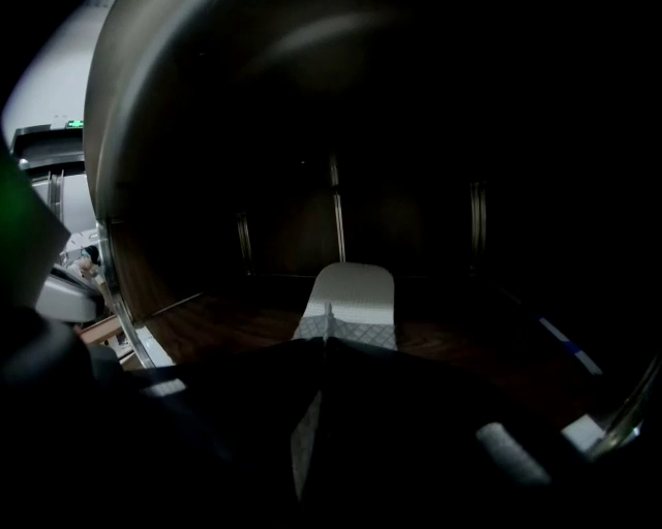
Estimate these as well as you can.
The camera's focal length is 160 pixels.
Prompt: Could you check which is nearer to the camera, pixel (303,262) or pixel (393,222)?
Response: pixel (393,222)

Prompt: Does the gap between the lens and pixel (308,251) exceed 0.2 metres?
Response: yes

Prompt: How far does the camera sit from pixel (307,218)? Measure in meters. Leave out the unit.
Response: 0.445

